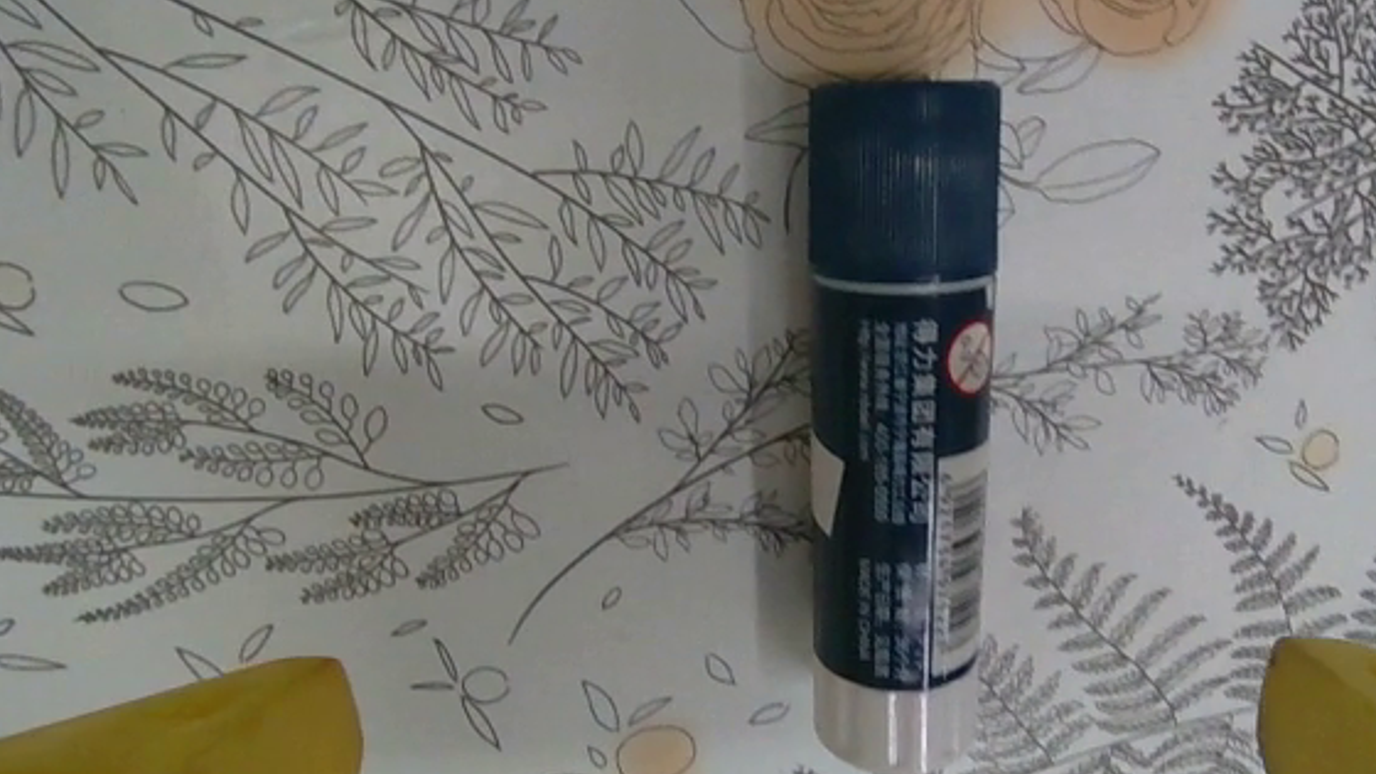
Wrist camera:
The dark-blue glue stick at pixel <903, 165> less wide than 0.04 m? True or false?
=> True.
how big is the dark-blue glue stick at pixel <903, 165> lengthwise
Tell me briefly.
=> The estimated length of the dark-blue glue stick at pixel <903, 165> is 0.097 m.
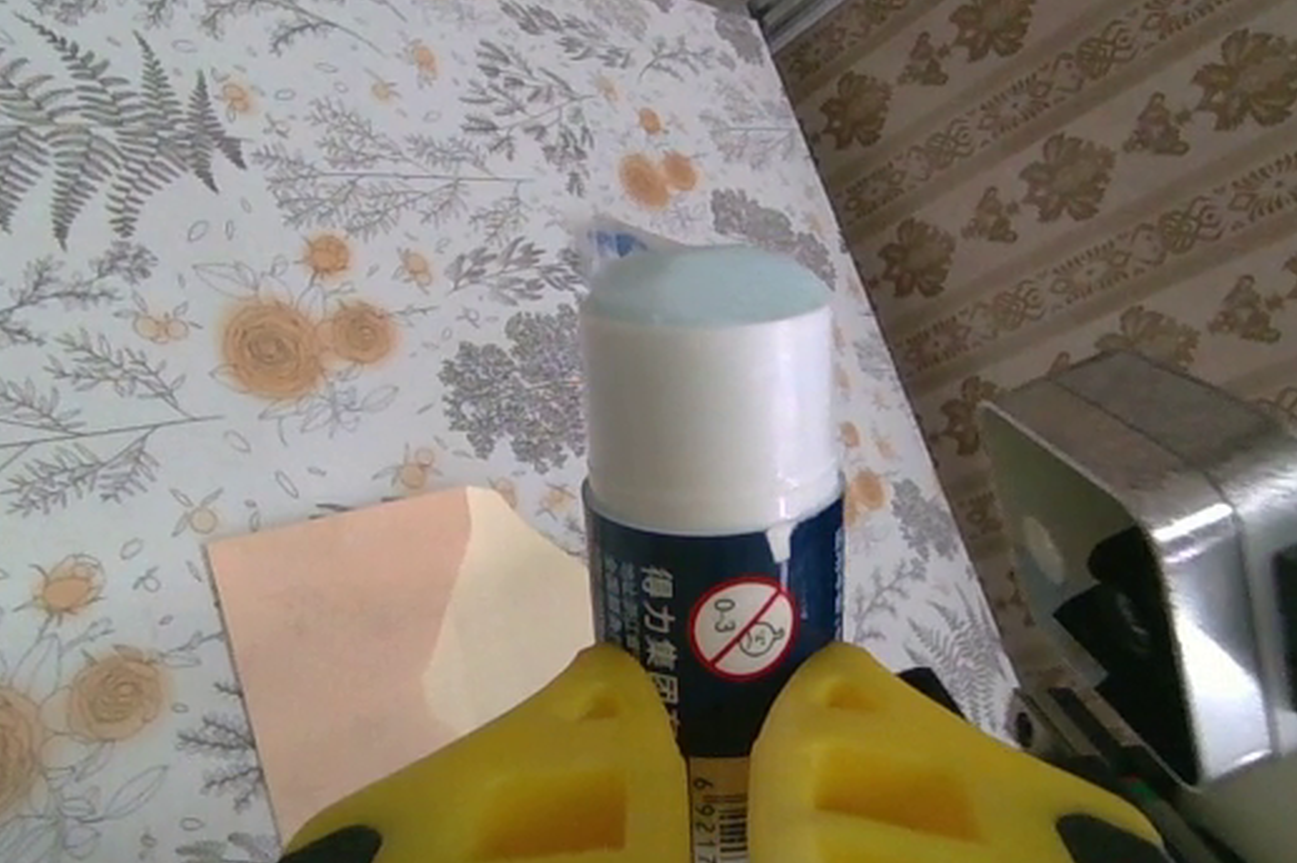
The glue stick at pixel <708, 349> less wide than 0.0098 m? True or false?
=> False.
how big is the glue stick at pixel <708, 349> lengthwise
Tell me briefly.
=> The estimated length of the glue stick at pixel <708, 349> is 0.043 m.
